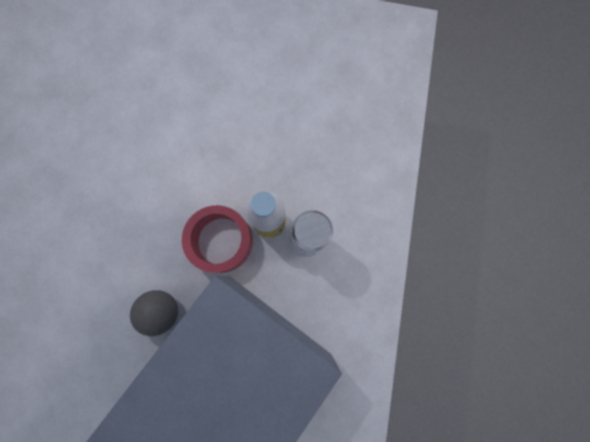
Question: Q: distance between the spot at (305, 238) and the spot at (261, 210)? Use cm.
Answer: 6.5 cm.

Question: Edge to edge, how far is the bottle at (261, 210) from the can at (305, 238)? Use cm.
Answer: 1.5 cm.

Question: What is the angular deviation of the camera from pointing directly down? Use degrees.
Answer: 9°.

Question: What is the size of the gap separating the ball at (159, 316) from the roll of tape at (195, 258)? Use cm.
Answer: 5.7 cm.

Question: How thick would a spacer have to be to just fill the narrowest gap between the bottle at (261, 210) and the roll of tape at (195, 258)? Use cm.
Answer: 0.7 cm.

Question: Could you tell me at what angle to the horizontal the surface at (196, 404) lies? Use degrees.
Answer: 0°.

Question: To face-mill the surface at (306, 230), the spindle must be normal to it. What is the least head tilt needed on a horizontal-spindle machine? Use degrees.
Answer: 90°.

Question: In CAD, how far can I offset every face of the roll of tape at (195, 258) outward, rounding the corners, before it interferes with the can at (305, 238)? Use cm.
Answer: 6.2 cm.

